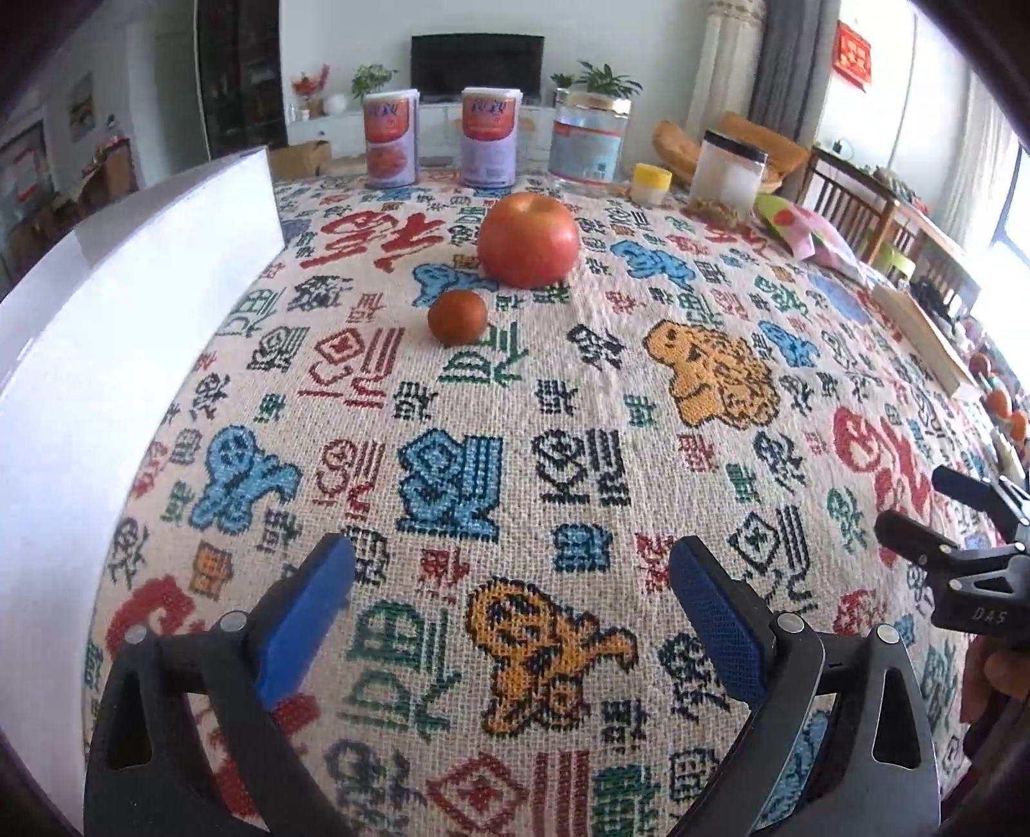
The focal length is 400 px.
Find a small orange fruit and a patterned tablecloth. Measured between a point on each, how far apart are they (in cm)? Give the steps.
Small orange fruit: pixel (458, 316), depth ≈ 20.1 cm
Patterned tablecloth: pixel (580, 400), depth ≈ 19.5 cm
Difference across the image ≈ 7.6 cm
Depth difference = 20.1 - 19.5 = 0.6 cm
Straight-line distance = sqrt(difference across the image^2 + depth difference^2) = sqrt(7.6^2 + 0.6^2) = 7.6 cm
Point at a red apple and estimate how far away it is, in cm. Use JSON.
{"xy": [528, 240], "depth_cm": 22.5}
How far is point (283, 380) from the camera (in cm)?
19.3
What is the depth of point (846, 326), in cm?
28.8
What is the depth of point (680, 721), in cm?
10.4
